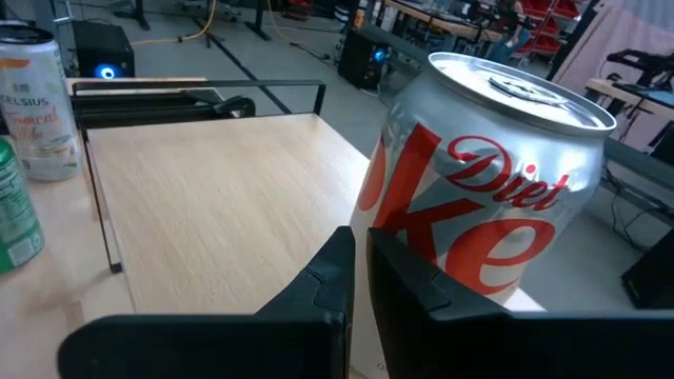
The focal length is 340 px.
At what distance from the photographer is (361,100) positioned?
3.192 metres

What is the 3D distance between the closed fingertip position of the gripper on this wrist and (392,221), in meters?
0.011

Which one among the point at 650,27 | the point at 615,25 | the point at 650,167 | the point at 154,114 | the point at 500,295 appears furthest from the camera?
the point at 615,25

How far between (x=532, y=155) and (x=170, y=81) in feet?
2.399

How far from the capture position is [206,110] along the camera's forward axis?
0.582 meters

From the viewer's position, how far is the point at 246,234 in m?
0.198

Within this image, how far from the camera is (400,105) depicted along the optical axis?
106mm

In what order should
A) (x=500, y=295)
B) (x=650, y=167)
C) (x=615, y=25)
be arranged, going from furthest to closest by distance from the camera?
(x=615, y=25)
(x=650, y=167)
(x=500, y=295)

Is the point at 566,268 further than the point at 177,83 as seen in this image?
Yes

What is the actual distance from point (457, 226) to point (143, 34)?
4.029 meters

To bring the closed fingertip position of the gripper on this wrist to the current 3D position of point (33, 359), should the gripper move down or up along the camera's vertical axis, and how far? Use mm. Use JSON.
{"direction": "down", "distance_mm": 106}

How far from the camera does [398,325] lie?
0.242 ft

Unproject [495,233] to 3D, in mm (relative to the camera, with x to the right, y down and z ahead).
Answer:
(46, 13, 98)

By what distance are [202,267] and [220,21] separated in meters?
4.946

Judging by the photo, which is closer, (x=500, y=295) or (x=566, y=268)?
(x=500, y=295)

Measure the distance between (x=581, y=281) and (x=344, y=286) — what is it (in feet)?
7.153

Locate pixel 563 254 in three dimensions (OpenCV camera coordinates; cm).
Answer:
(129.5, 37.7, 193.9)

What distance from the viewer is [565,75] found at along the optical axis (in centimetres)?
380.3

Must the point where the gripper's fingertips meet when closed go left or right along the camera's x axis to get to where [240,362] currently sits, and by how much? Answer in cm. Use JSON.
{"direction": "left", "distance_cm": 2.1}

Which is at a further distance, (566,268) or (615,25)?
(615,25)

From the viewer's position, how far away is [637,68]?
239.1cm

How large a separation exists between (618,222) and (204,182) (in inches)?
117.16

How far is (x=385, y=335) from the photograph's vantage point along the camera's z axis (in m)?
0.084

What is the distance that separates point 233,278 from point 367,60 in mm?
3384

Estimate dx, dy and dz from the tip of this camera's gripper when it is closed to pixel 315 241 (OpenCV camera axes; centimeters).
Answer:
(-2.4, 1.3, 9.6)

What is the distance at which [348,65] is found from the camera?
11.374ft

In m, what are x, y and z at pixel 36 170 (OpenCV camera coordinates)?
(-0.334, -0.020, 0.376)
